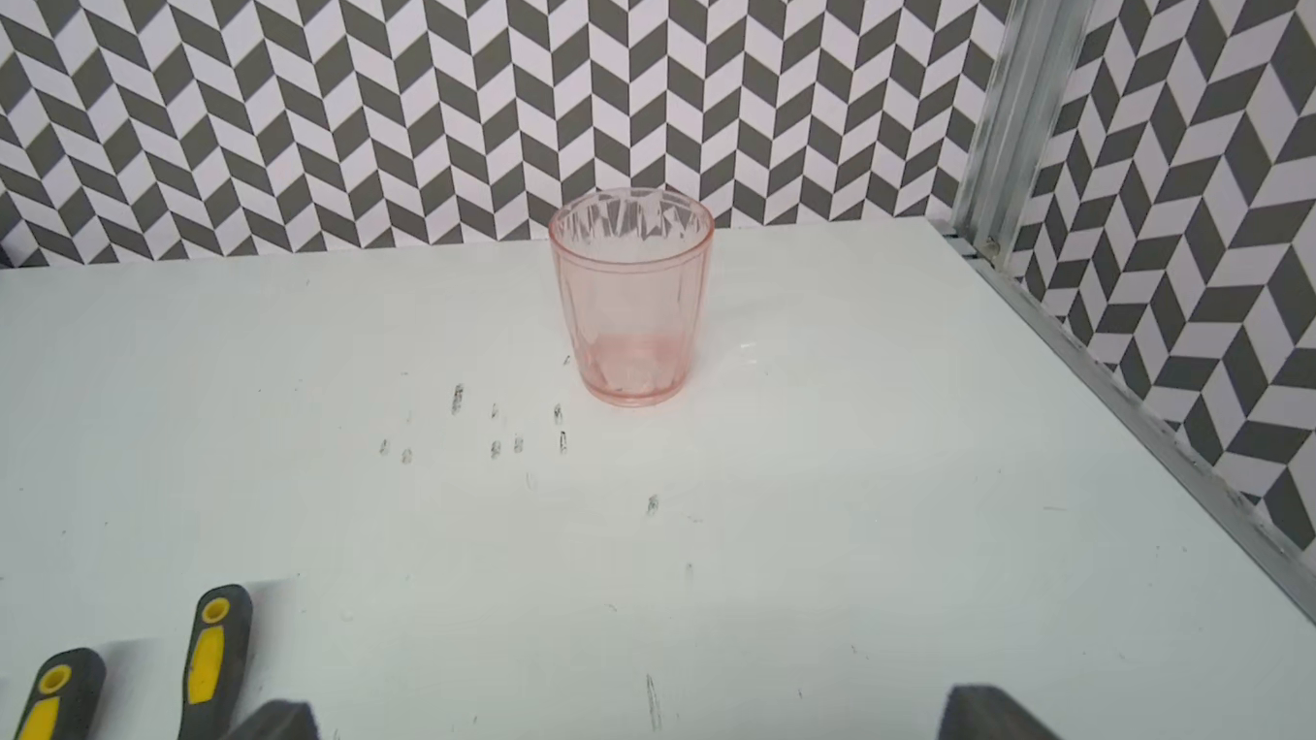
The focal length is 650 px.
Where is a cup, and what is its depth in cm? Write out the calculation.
Position in the image: (633, 309)
Opposite edges: (561, 297), (703, 297)
Apparent span = 703 − 561 = 142 px
Real span ≈ 6.1 cm
Depth = focal length × real span ÷ apparent span = 650 × 6.1 ÷ 142 = 27.9 cm
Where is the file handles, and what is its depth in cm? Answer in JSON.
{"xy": [37, 731], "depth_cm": 19.1}
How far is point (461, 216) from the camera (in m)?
0.469
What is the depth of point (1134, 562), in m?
0.243
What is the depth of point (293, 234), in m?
0.470
